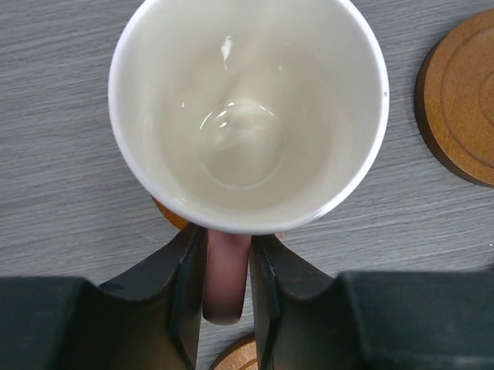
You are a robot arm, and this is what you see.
Query: I want to know how far the brown coaster located at column 488, row 80 is from the camera. Report lengths in cm.
Result: Approximately 20.1 cm
Query: The brown coaster located at column 488, row 80 is on the left or the right of the end effector?
Result: Right
